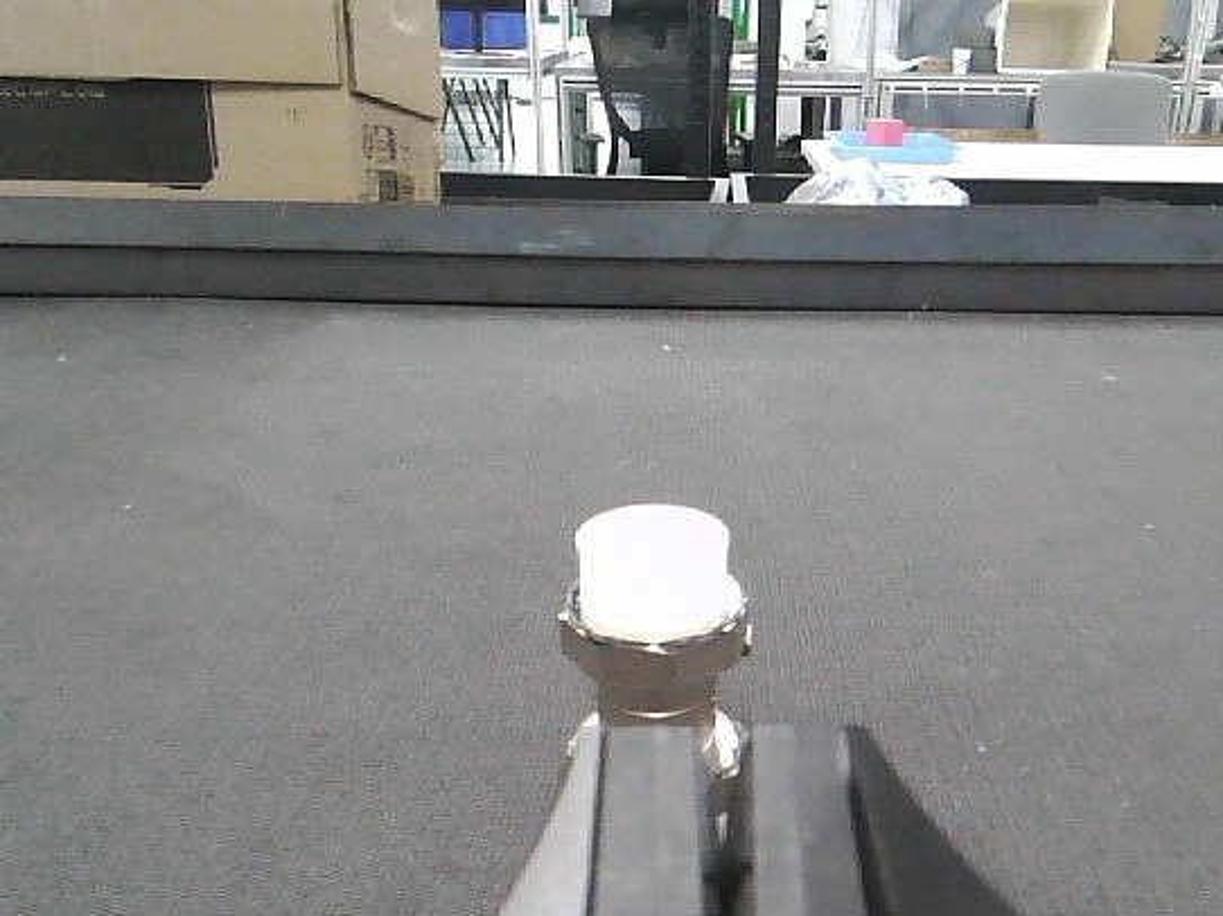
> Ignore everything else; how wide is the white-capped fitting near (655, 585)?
3.7 centimetres.
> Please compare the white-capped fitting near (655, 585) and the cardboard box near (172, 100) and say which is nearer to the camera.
The white-capped fitting.
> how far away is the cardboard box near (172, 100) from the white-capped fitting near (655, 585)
77.7 centimetres.
